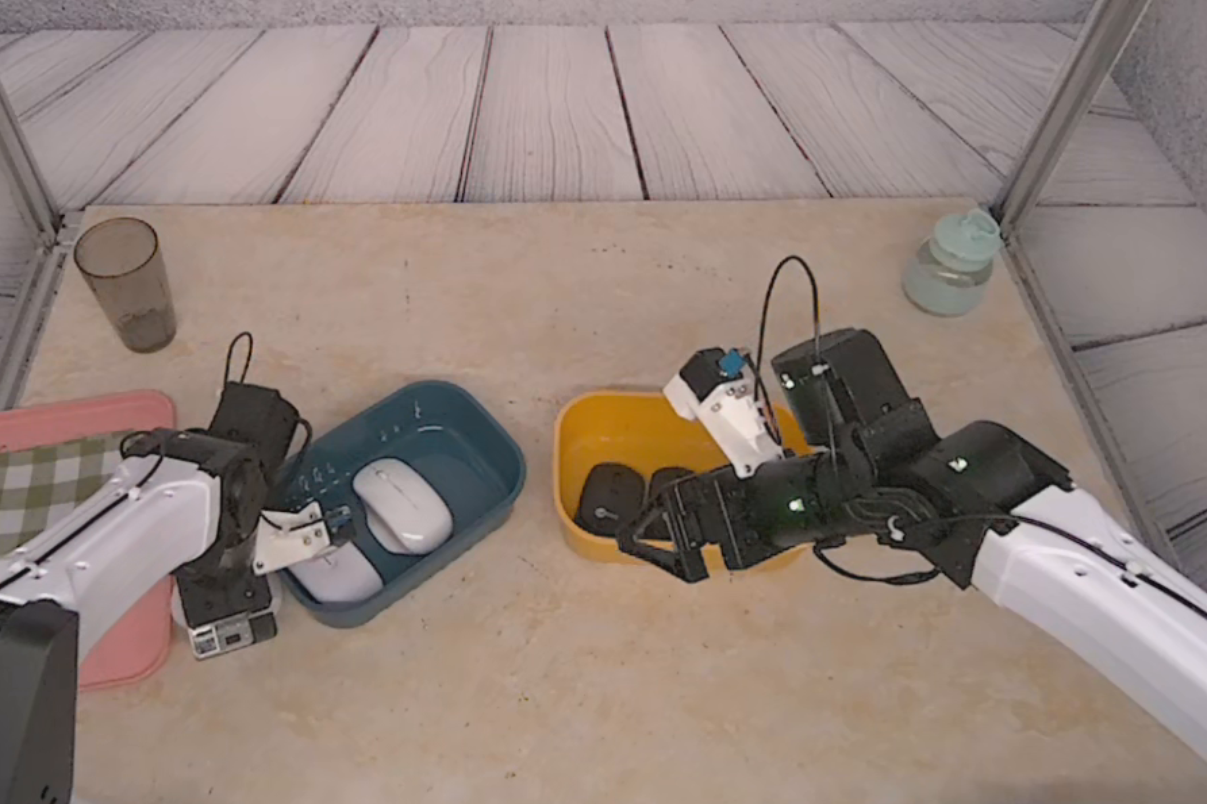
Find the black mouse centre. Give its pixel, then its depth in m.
(611, 496), 0.960 m
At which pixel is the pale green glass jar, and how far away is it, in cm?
(944, 277), 109.1 cm
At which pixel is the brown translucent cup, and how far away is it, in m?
(118, 258), 1.025 m
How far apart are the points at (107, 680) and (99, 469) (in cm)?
20.4
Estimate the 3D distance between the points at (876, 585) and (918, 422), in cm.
11.2
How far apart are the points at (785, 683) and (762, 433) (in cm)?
30.3
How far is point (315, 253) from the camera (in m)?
1.219
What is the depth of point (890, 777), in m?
0.825
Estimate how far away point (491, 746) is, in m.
0.841
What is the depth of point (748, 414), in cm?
70.5
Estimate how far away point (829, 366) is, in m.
0.611
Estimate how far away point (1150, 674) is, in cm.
47.5
